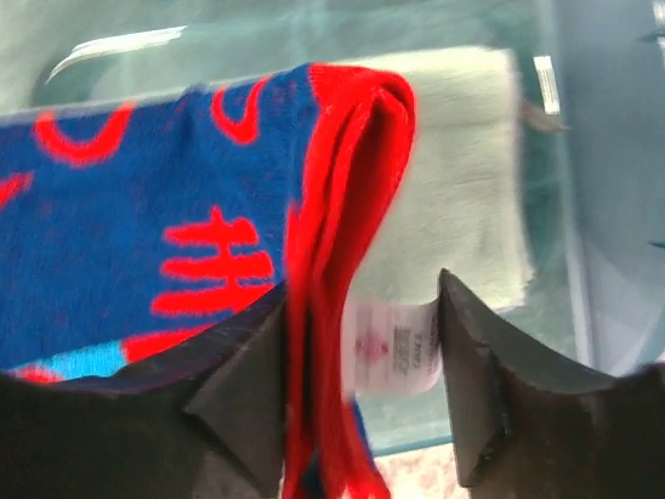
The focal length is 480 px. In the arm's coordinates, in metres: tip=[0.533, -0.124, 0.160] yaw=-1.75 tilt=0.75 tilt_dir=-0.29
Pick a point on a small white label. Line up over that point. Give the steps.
Small white label: pixel (392, 355)
Where the gripper would land: (371, 283)
Offset right in the picture ≈ 0.005 m
Offset up in the picture ≈ -0.014 m
Picture right, in the arm's axes = (cos(yaw), sin(yaw)) = (cos(-1.75), sin(-1.75)) = (-0.178, -0.984)
Picture up, in the arm's axes = (-sin(yaw), cos(yaw)) = (0.984, -0.178)
Move = offset right × picture right + offset up × picture up = 0.005 × (-0.178, -0.984) + (-0.014) × (0.984, -0.178) = (-0.015, -0.002) m
New position = tip + move = (0.533, -0.124) + (-0.015, -0.002) = (0.518, -0.126) m
Length of the move = √((-0.015)² + (-0.002)²) = 0.015 m
Lined up already (within 0.02 m)? 0.015 < 0.02, so yes
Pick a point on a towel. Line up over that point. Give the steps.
Towel: pixel (149, 217)
Where the gripper would land: (371, 283)
Offset right in the picture ≈ -0.091 m
Offset up in the picture ≈ 0.015 m
Picture right, in the arm's axes = (cos(yaw), sin(yaw)) = (cos(-1.75), sin(-1.75)) = (-0.178, -0.984)
Picture up, in the arm's axes = (-sin(yaw), cos(yaw)) = (0.984, -0.178)
Move = offset right × picture right + offset up × picture up = -0.091 × (-0.178, -0.984) + 0.015 × (0.984, -0.178) = (0.031, 0.087) m
New position = tip + move = (0.533, -0.124) + (0.031, 0.087) = (0.564, -0.037) m
Length of the move = √(0.031² + 0.087²) = 0.092 m
Lined up already (within 0.02 m)? 0.092 ≥ 0.02, so no
